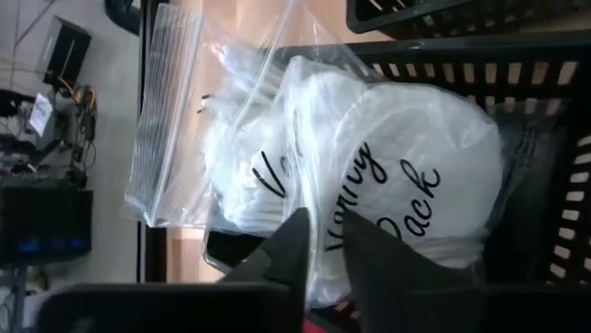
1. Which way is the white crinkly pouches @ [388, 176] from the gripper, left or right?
right
